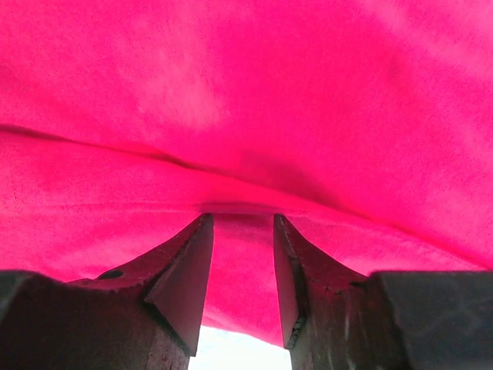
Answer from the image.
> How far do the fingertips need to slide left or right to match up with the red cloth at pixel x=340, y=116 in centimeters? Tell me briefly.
4.6cm to the right or so.
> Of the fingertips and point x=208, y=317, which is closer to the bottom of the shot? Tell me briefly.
Point x=208, y=317 is nearer the bottom of the shot than the fingertips.
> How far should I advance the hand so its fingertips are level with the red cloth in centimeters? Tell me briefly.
Roughly 3.3cm.
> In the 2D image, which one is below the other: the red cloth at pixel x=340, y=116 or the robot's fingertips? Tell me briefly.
The robot's fingertips appear below the red cloth at pixel x=340, y=116 in the 2D image.
